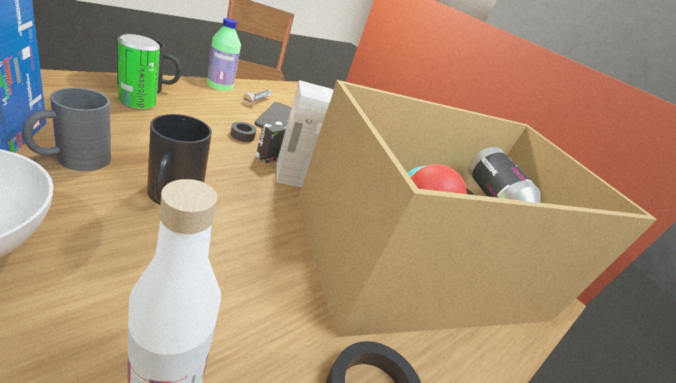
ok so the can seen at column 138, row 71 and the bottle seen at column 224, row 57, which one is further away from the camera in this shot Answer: The bottle.
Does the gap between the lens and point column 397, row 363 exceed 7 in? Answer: Yes.
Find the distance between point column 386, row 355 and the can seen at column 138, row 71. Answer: 24.7 in.
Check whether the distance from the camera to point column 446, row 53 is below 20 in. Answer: No.
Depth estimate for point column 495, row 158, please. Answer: 23.3 in.
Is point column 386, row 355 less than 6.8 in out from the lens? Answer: No.
